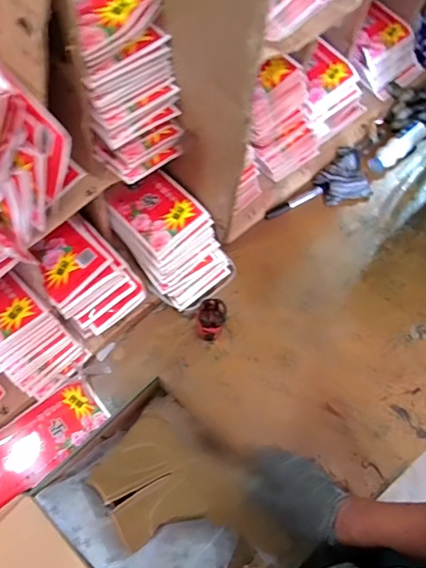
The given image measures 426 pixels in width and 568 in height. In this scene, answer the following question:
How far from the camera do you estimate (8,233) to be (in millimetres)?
567

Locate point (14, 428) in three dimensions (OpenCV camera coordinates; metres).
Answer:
(-0.339, 0.246, 0.714)

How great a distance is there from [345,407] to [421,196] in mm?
465

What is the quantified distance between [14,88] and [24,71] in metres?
0.030

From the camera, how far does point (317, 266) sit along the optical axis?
2.957ft

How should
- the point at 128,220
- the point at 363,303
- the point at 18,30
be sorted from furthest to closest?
the point at 363,303, the point at 128,220, the point at 18,30

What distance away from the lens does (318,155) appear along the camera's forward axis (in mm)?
983

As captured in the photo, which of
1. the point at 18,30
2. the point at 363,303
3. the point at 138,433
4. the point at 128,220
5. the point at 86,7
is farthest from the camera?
the point at 363,303

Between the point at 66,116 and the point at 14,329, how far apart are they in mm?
340

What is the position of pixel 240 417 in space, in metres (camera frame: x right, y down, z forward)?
(0.046, 0.236, 0.781)

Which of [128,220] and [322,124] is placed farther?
[322,124]

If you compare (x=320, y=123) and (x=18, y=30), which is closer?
(x=18, y=30)

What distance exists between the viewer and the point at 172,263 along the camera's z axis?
775 mm

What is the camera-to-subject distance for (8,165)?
1.594 feet

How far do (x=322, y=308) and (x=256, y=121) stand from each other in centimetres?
36.5

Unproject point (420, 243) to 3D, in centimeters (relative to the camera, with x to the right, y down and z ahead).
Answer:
(39.9, -7.3, 93.2)

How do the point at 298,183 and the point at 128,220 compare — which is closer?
the point at 128,220

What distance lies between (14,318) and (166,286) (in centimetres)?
26.3

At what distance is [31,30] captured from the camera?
0.424 m

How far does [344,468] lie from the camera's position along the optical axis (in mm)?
756

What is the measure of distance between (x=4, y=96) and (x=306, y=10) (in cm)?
57.3

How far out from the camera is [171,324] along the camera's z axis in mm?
835

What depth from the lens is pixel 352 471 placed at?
75.5 cm
